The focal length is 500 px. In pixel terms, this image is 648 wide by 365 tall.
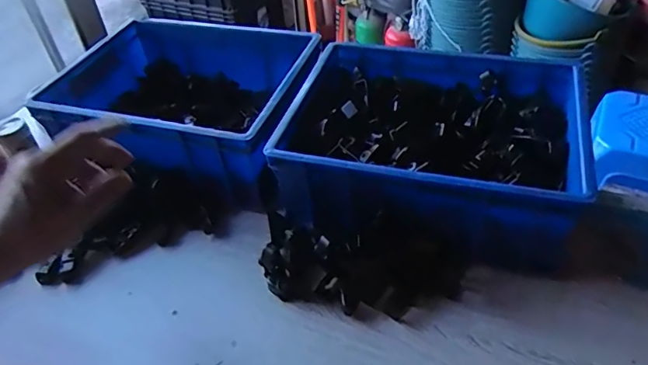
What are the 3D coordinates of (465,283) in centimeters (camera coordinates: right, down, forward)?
(15.3, 11.0, 54.7)

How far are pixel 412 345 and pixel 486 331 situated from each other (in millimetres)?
79

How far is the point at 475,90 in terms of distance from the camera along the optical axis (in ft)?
2.281

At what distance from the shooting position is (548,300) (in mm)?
539

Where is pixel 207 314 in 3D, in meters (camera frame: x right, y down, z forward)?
(-0.129, 0.146, 0.554)

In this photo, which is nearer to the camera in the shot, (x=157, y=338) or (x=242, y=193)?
(x=157, y=338)

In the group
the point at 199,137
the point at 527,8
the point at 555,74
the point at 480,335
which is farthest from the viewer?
the point at 527,8

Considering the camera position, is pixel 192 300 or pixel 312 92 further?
pixel 312 92

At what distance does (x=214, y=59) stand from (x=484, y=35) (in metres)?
1.048

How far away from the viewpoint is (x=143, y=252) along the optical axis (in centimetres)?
62.4

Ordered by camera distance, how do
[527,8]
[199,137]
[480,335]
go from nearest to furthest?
1. [480,335]
2. [199,137]
3. [527,8]

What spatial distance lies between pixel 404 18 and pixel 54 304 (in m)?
1.502

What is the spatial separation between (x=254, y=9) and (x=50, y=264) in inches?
82.76

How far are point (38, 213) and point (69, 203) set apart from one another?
2.3cm

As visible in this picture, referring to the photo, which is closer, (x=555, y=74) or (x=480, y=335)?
(x=480, y=335)

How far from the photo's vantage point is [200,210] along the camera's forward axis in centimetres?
63.7

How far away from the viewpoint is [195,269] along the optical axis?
602mm

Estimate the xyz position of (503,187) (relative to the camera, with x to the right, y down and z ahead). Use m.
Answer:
(0.176, 0.005, 0.494)

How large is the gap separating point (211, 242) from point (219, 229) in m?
0.020

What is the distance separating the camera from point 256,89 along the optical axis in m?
0.876

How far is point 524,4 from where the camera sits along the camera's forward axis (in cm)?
151.0

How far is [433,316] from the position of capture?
1.758 feet

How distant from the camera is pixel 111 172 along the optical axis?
0.438m
